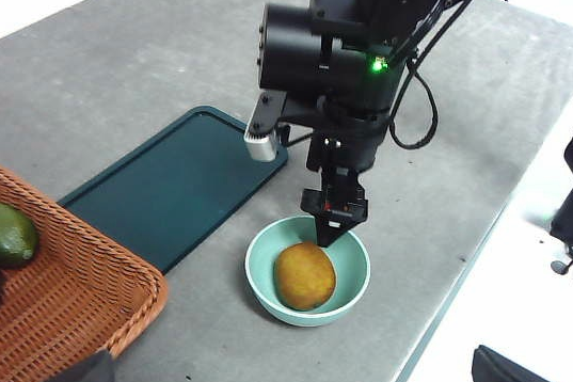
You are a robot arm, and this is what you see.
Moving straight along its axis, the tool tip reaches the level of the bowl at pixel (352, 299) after 11.9 inches.
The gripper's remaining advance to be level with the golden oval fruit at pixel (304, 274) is 12.8 inches.
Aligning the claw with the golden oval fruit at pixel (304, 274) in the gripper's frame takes 0.3 inches right and 4.8 inches down.
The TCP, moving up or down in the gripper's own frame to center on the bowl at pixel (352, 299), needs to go 5.4 inches down.
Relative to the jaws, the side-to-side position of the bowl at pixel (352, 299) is 2.1 inches right.
